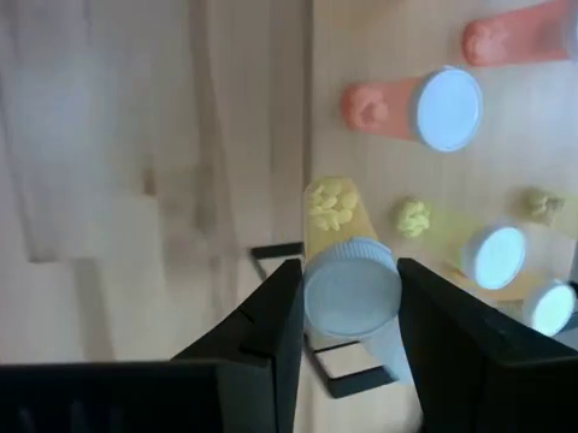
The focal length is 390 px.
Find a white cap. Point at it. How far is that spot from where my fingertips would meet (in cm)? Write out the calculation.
Where the fingertips would meet: at (359, 283), depth: about 10.9 cm
White cap: at (448, 108), depth: about 12.6 cm
Ahead = object depth - fingertip depth = 12.6 - 10.9 = 1.7 cm
Right of the fingertips: about 3.0 cm
Down from the fingertips: about -5.3 cm
Distance = sqrt(ahead^2 + right^2 + down^2) = sqrt(1.7^2 + 3.0^2 + (-5.3)^2) = 6.3 cm
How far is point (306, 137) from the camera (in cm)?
18.0
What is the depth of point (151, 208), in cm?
29.6
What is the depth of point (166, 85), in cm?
27.8
